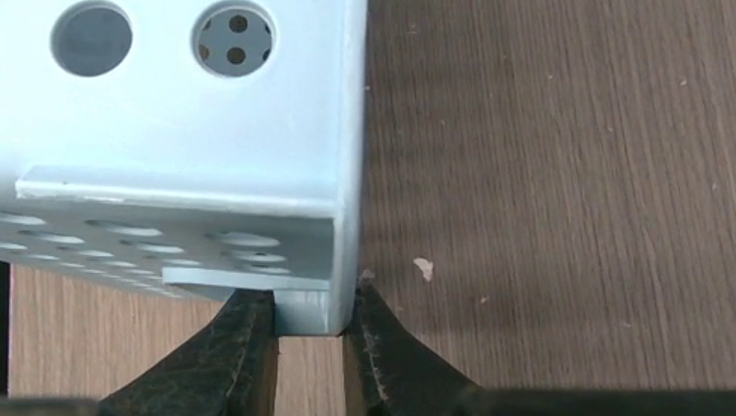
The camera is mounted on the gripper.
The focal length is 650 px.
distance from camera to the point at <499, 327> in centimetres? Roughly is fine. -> 27
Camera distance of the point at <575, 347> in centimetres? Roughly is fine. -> 26
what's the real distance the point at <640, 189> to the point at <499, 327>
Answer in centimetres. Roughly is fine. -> 8
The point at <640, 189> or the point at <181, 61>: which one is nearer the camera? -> point at <181, 61>
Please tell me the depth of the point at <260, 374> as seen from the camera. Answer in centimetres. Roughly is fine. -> 10
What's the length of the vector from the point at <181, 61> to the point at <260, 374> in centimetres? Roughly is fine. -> 5
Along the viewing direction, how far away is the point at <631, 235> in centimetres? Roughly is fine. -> 27
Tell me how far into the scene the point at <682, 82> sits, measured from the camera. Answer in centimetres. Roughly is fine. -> 28
